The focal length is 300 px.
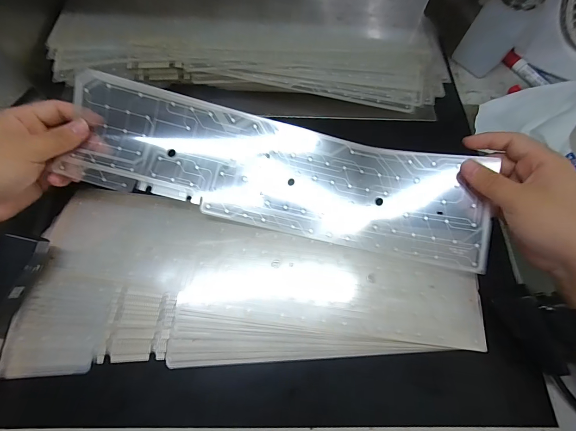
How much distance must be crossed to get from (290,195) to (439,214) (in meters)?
0.150

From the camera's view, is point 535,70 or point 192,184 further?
point 535,70

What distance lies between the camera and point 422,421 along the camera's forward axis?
0.825ft

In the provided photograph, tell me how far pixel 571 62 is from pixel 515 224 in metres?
0.301

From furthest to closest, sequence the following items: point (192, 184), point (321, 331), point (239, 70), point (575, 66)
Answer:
point (575, 66) → point (239, 70) → point (192, 184) → point (321, 331)

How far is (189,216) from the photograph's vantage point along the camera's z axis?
0.306 metres

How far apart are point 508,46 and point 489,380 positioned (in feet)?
1.290

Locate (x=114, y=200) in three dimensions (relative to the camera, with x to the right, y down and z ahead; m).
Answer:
(-0.183, -0.016, 0.313)

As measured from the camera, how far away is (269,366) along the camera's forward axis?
26.1 cm

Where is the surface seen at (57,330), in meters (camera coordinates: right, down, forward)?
(-0.204, 0.102, 0.263)

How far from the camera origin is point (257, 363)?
0.856ft

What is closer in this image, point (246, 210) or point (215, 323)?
point (215, 323)

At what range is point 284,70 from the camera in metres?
0.338

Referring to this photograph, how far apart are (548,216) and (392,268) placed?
0.424ft

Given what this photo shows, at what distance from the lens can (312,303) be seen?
272 mm

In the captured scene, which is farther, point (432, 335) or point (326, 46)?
point (326, 46)

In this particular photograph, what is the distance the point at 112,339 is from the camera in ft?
0.866

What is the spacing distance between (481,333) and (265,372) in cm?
19.8

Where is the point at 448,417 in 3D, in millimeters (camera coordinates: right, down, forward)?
(136, 172, 252)

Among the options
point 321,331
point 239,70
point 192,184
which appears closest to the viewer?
point 321,331

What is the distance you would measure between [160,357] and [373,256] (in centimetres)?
21.6

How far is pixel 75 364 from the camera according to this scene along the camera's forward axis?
255 millimetres

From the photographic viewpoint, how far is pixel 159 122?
30.3cm
